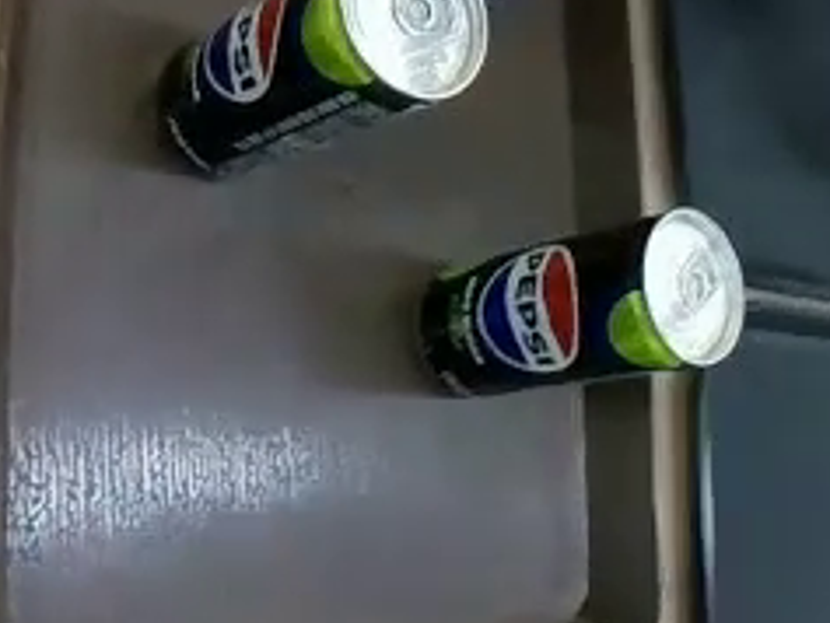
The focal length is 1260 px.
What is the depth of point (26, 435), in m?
0.37
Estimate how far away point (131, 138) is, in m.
0.41
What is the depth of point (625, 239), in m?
0.40
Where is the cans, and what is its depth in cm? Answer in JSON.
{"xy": [590, 306], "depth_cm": 40.9}
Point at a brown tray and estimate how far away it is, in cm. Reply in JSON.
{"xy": [285, 498], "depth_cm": 43.1}
